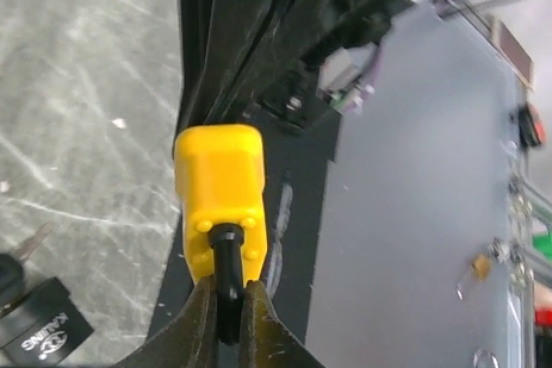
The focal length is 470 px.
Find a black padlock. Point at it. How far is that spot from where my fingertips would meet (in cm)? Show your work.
Where the fingertips would meet: at (237, 289), depth ≈ 14.9 cm
Black padlock: at (41, 331), depth ≈ 30.1 cm
Ahead = object depth − fingertip depth = 30.1 − 14.9 = 15.2 cm
Right of the fingertips ≈ -13.3 cm
Down from the fingertips ≈ 4.6 cm
Straight-line distance = √(ahead² + right² + down²) = √(15.2² + (-13.3)² + 4.6²) = 20.7 cm
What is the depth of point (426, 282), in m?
0.585
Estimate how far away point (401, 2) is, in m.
0.413
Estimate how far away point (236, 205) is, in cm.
12.9
